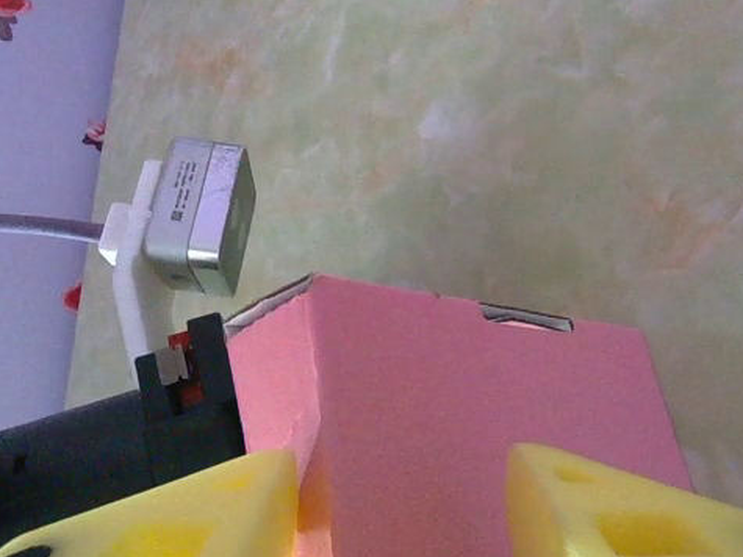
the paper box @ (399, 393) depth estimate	4 inches.
